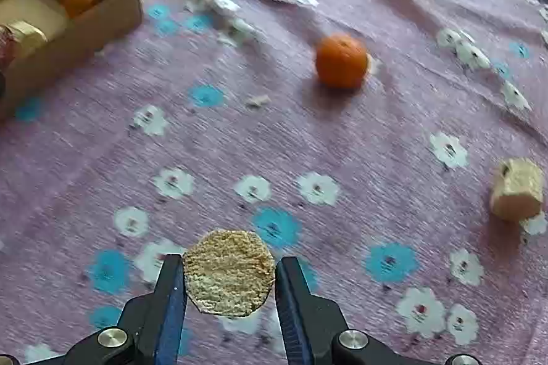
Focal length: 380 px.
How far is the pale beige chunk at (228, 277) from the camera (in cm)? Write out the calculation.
Physical size ≈ 2.8 cm
Opposite edges: (228, 230), (228, 317)
Size in the image = 317 - 230 = 87 px
Distance = focal length · physical size / size in the image = 380 · 2.8 / 87 = 12.2 cm
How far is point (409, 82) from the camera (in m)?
0.221
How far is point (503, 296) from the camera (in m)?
0.145
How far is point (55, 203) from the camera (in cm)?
19.4
